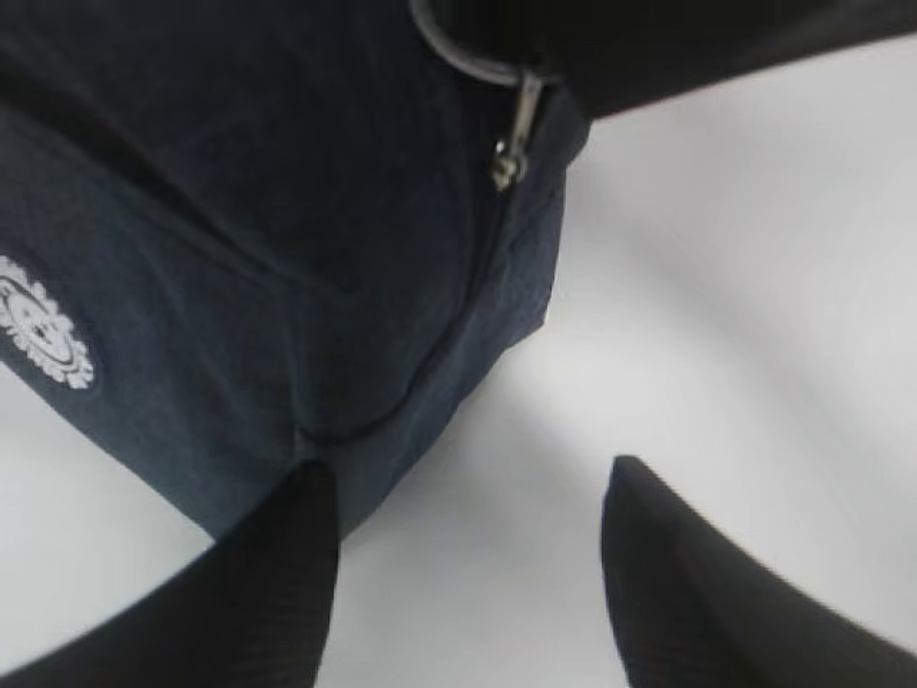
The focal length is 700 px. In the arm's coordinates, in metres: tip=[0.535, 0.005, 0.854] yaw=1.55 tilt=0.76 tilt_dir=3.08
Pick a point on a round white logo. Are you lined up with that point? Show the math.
Round white logo: pixel (42, 343)
Going straight down, the gripper lands at: (454, 562)
Error right in the image ≈ -0.090 m
Error up in the image ≈ 0.039 m
Image right, in the arm's axes = (cos(yaw), sin(yaw)) = (cos(1.55), sin(1.55)) = (0.021, 1.000)
Image up, in the arm's axes = (-sin(yaw), cos(yaw)) = (-1.000, 0.021)
Move = error right × image right + error up × image up = -0.090 × (0.021, 1.000) + 0.039 × (-1.000, 0.021) = (-0.041, -0.089) m
New position = tip + move = (0.535, 0.005) + (-0.041, -0.089) = (0.494, -0.084) m
Length of the move = √((-0.041)² + (-0.089)²) = 0.098 m
Lined up (within 0.02 m)? 0.098 ≥ 0.02, so no
